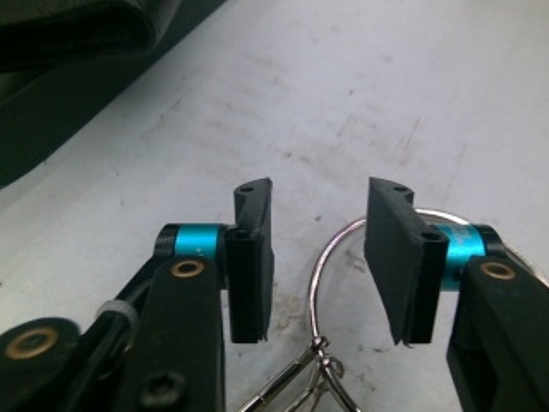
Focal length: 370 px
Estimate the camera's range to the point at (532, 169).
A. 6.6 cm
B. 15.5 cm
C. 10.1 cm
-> B.
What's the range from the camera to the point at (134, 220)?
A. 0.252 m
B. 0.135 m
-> B.
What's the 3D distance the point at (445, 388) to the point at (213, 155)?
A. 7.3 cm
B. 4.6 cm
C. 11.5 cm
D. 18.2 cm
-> C.
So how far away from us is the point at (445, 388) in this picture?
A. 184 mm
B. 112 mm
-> B.
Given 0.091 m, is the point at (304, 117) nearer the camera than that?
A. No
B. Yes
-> A.
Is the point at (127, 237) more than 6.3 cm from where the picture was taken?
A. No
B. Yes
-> B.
